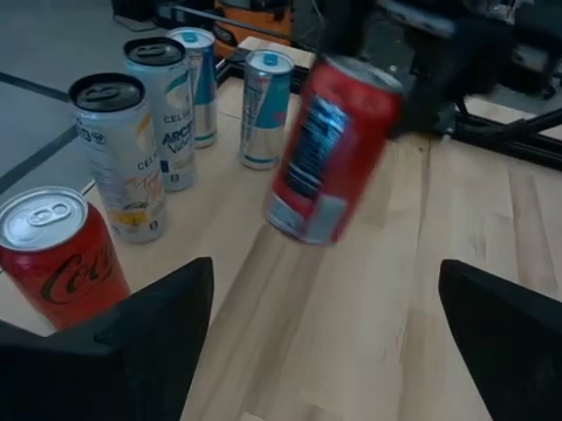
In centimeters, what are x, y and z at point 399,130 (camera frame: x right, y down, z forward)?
(7.2, -4.8, 22.6)

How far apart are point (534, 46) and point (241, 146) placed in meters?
0.335

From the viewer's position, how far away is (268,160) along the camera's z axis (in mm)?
476

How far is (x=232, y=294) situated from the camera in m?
0.411

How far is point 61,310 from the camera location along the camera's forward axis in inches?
10.64

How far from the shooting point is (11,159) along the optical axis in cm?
174.1

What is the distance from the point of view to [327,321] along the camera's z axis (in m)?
0.401

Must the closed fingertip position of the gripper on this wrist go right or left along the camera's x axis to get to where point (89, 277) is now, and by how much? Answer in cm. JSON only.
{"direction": "left", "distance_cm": 14.6}

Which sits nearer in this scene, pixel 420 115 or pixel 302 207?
pixel 420 115

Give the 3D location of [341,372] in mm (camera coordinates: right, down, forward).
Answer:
(59, 159, 365)

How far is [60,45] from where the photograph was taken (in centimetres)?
248.8

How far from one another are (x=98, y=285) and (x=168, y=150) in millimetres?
167

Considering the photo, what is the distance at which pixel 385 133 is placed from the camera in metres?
0.225

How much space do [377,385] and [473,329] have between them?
306mm

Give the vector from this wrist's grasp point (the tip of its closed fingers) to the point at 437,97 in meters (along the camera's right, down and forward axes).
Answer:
(0.077, -0.087, 0.111)

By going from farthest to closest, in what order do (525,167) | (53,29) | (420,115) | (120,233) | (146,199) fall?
(53,29) > (525,167) > (120,233) > (146,199) > (420,115)

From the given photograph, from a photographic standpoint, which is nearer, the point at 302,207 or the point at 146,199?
the point at 302,207

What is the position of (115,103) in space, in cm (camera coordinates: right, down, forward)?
(-12.2, -7.9, 28.8)

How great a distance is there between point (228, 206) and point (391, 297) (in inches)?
8.43

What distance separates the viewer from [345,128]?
0.220 meters

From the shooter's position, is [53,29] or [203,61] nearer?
[203,61]

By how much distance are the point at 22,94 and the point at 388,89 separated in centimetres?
242.7

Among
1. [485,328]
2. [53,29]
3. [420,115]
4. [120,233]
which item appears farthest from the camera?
[53,29]

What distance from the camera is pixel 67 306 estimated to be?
0.880 ft

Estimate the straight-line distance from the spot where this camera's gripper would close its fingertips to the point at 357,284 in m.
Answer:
0.343

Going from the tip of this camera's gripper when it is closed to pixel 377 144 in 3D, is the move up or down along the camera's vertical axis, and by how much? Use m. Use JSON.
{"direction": "up", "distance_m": 0.060}

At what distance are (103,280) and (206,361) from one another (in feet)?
0.448
